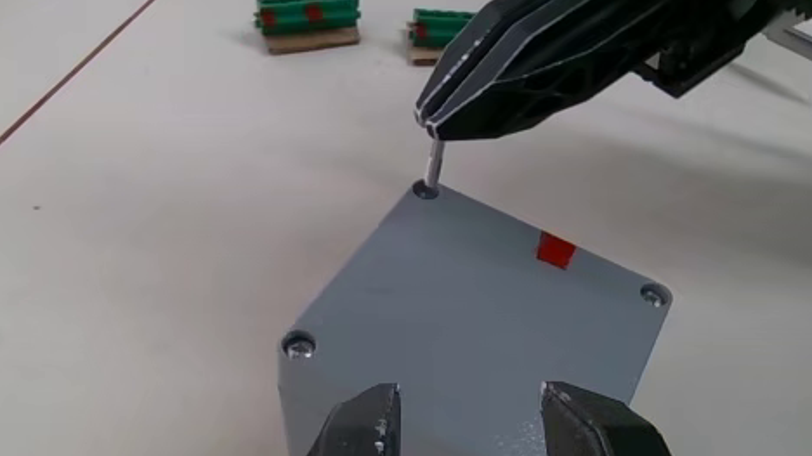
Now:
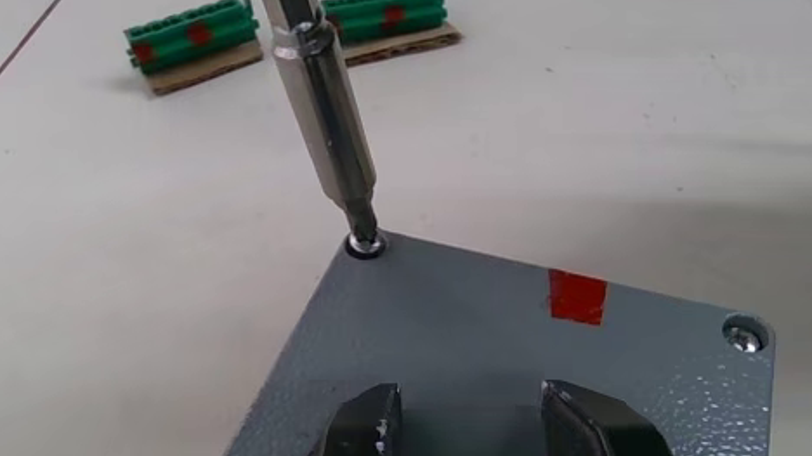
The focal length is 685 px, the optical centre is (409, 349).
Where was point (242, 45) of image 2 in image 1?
[344, 29]
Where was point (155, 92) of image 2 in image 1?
[270, 51]
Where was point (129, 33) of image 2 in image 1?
[259, 0]
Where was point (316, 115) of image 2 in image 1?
[422, 94]
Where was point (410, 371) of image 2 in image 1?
[442, 265]
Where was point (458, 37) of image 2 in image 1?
hidden
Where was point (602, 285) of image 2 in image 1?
[573, 247]
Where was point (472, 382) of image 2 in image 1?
[479, 279]
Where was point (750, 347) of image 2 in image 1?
[656, 304]
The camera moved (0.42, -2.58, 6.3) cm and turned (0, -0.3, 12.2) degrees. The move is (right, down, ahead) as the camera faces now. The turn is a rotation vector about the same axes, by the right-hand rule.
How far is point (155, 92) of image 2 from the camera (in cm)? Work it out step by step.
Same point in image 1: (270, 51)
Lens distortion: small
Corrected for the turn = (270, 51) rotated by (0, 0.3, -12.2) degrees = (214, 87)
Parallax in x = 214 - 155 = 59 px
Pixels from centre = 214 - 409 = -195 px
Depth = (focal length * move right - pixels from centre * move ahead) / parallax = (685 * 0.42 - (-195) * 6.3) / 59 = (287.7 - (-1228.5)) / 59 = 1516.2 / 59 = 25.7 cm
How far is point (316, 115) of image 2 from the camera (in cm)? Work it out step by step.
Same point in image 1: (422, 94)
Lens distortion: small
Corrected for the turn = (422, 94) rotated by (0, 0.3, -12.2) degrees = (371, 97)
Parallax in x = 371 - 316 = 55 px
Pixels from centre = 371 - 409 = -38 px
Depth = (focal length * move right - pixels from centre * move ahead) / parallax = (685 * 0.42 - (-38) * 6.3) / 55 = (287.7 - (-239.4)) / 55 = 527.1 / 55 = 9.6 cm
